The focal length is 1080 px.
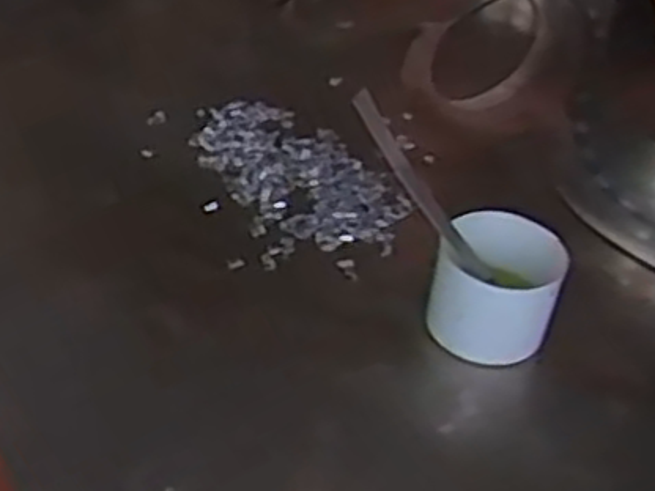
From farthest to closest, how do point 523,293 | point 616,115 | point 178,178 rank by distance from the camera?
point 616,115 → point 178,178 → point 523,293

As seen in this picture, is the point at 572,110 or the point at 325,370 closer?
the point at 325,370

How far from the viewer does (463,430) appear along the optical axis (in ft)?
1.696

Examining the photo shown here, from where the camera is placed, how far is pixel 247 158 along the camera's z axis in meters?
0.679

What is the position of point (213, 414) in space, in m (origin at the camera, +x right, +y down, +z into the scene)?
(-0.054, 0.080, 0.507)

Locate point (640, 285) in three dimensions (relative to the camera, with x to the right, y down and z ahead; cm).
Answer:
(18.5, 2.4, 63.9)

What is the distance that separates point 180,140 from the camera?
69.9 centimetres

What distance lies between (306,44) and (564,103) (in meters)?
0.195

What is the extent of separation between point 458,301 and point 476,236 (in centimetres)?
5.4

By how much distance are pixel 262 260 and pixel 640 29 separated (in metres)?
0.458

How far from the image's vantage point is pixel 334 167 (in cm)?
68.1

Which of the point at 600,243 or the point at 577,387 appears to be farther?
the point at 600,243

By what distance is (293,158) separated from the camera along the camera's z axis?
0.684m

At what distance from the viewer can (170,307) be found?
56.2 centimetres

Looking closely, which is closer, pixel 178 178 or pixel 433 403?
pixel 433 403

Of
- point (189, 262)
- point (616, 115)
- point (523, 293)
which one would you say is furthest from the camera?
point (616, 115)

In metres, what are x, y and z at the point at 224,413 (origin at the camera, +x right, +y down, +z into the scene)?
(-0.049, 0.079, 0.508)

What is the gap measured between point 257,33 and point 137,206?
0.826 feet

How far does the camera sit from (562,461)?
503 mm

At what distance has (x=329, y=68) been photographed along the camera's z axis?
78.3 centimetres

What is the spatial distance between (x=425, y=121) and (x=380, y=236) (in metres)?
0.158

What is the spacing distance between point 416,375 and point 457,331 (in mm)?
31

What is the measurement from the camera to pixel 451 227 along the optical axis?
554 millimetres
